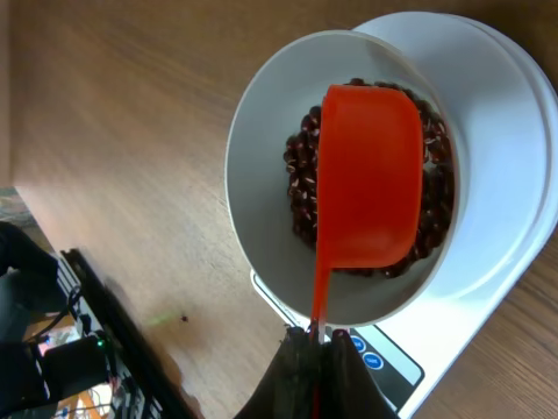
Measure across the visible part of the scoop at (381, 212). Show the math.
Real size ≈ 2.8 cm
Opposite edges: (317, 210), (418, 214)
Size in pixels = √((418 − 317)² + (214 − 210)²) = 101 px
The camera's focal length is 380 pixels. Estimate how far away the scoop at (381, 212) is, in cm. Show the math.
Distance = focal length × real size / size in pixels = 380 × 2.8 / 101 = 10.5 cm
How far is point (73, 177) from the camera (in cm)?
56.9
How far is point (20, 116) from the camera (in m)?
0.710
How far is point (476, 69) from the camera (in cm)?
15.5
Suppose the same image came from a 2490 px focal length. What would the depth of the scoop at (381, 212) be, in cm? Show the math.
Distance = focal length × real size / size in pixels = 2490 × 2.8 / 101 = 69.0 cm
